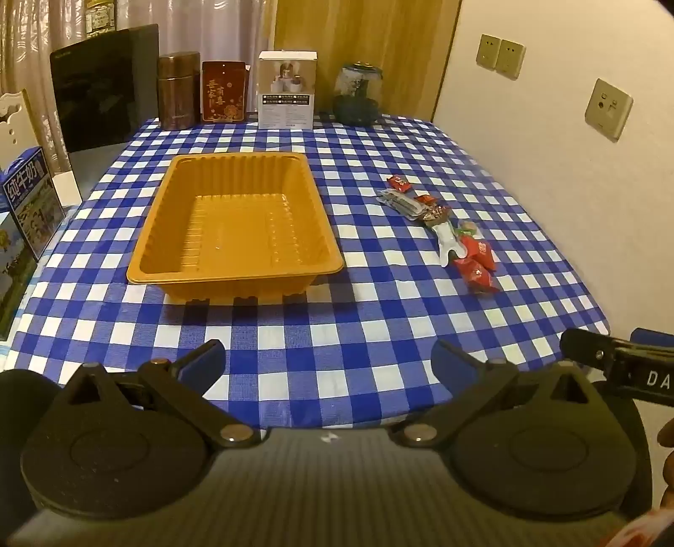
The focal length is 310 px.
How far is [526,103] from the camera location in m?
0.511

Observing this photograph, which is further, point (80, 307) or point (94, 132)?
point (94, 132)

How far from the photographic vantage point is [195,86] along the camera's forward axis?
24.63 inches

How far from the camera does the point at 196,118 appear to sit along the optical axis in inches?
26.89

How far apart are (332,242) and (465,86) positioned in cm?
70.8

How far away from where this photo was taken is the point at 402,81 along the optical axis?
79.4 cm

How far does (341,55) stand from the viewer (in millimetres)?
714

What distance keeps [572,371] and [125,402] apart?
0.422ft

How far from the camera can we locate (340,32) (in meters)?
0.662

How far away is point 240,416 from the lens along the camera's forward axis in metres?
0.246

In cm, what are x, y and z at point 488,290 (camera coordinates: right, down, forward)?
(20.9, 3.2, 37.2)

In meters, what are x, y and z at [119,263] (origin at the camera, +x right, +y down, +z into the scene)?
(-0.275, -0.004, 0.348)

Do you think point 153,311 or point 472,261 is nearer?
point 153,311

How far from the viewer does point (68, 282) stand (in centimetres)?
30.9

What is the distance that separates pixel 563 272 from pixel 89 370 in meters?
0.614

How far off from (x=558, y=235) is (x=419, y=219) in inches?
11.90

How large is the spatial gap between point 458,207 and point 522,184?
7.88 inches

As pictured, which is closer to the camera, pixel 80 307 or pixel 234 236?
pixel 80 307

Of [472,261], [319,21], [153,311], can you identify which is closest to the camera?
[153,311]

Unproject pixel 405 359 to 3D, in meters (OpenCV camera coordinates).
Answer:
(0.080, 0.097, 0.308)

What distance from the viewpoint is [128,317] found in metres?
0.296

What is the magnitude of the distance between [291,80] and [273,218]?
389mm

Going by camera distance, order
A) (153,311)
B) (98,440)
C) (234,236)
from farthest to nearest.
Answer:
(234,236) → (153,311) → (98,440)
